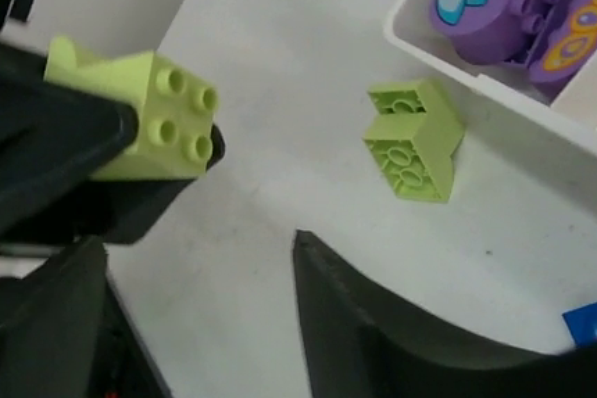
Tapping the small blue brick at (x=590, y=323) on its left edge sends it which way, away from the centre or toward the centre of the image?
away from the centre
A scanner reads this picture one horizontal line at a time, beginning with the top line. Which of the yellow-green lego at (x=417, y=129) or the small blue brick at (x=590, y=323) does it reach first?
the yellow-green lego
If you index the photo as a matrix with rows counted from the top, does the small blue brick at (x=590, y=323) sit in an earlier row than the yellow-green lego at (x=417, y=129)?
no
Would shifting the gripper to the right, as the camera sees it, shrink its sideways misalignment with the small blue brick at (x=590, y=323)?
yes
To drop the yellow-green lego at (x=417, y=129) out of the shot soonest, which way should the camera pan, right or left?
left
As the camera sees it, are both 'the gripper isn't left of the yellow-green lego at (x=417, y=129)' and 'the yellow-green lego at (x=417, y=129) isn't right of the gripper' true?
no
